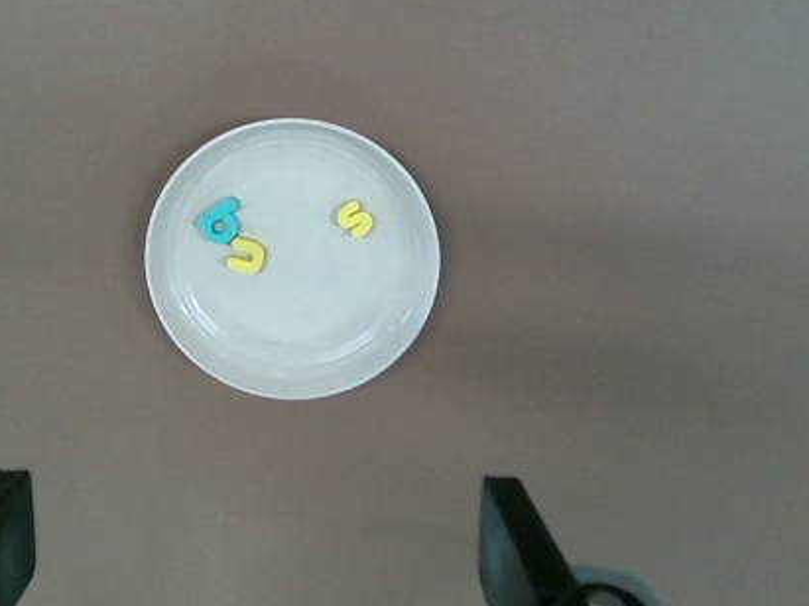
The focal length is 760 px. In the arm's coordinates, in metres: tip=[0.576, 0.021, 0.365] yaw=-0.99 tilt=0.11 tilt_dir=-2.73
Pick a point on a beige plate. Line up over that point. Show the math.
Beige plate: pixel (327, 331)
Going straight down, the gripper lands at: (302, 184)
Gap right in the image ≈ 0.017 m
Gap up in the image ≈ -0.108 m
Image right, in the arm's axes = (cos(yaw), sin(yaw)) = (cos(-0.99), sin(-0.99)) = (0.549, -0.836)
Image up, in the arm's axes = (-sin(yaw), cos(yaw)) = (0.836, 0.549)
Move = gap right × image right + gap up × image up = 0.017 × (0.549, -0.836) + (-0.108) × (0.836, 0.549) = (-0.081, -0.074) m
Target = tip + move = (0.576, 0.021) + (-0.081, -0.074) = (0.495, -0.053) m
Length of the move = √((-0.081)² + (-0.074)²) = 0.110 m
Lined up before the move (within 0.02 m)? 0.110 ≥ 0.02, so no
